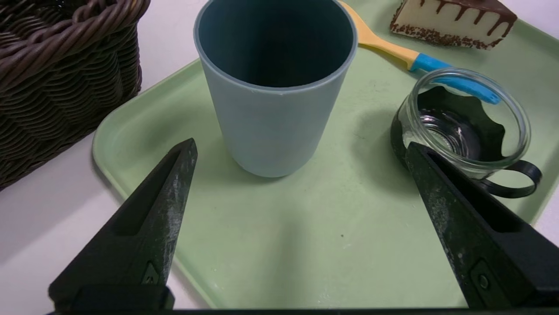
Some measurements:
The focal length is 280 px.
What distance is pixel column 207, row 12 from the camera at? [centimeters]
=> About 12.7 cm from the camera.
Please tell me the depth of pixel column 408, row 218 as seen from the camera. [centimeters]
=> Maybe 19.6 cm.
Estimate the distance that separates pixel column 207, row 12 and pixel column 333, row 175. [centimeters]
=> Roughly 13.5 cm.
